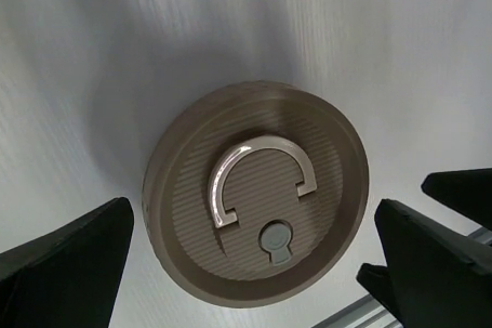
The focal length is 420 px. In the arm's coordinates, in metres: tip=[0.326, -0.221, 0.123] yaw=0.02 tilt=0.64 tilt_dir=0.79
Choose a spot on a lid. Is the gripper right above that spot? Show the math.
Lid: pixel (252, 206)
Going straight down, the gripper lands at: (205, 153)
Gap right in the picture: about 0.020 m
Gap up in the picture: about -0.028 m
Picture right, in the arm's axes = (cos(yaw), sin(yaw)) = (cos(0.02), sin(0.02)) = (1.000, 0.020)
Picture up, in the arm's axes = (-sin(yaw), cos(yaw)) = (-0.020, 1.000)
Move = gap right * picture right + gap up * picture up = 0.020 * (1.000, 0.020) + (-0.028) * (-0.020, 1.000) = (0.021, -0.028) m
Goal = tip + move = (0.326, -0.221) + (0.021, -0.028) = (0.347, -0.249) m
Distance to move = sqrt(0.021^2 + (-0.028)^2) = 0.035 m
Lined up (within 0.02 m)? 0.035 >= 0.02, so no
